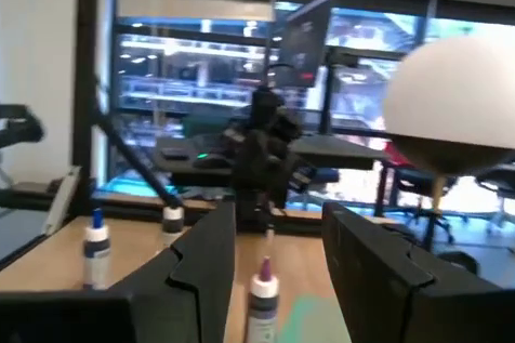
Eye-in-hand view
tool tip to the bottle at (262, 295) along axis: 7.6 inches.
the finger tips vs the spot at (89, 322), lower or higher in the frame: Higher.
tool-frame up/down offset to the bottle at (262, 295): 8.2 inches down.
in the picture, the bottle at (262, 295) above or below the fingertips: Below.
